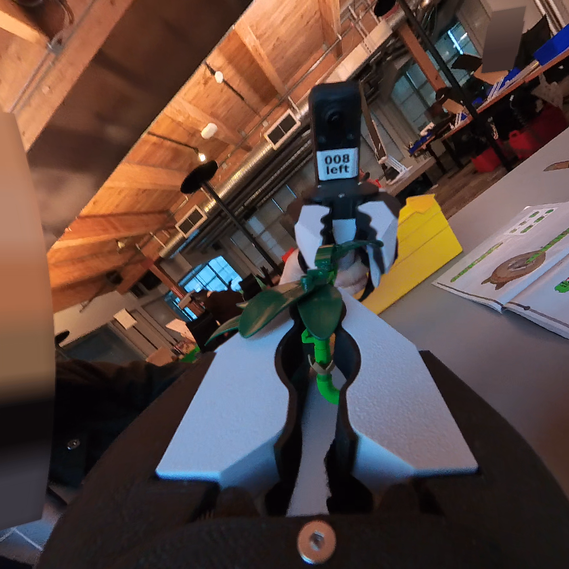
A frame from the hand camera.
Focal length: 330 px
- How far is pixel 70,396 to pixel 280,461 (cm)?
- Roughly 45 cm.
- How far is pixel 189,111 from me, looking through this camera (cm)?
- It's roughly 470 cm from the lens.
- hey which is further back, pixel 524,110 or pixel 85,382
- pixel 524,110
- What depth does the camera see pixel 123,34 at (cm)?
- Close to 294 cm.
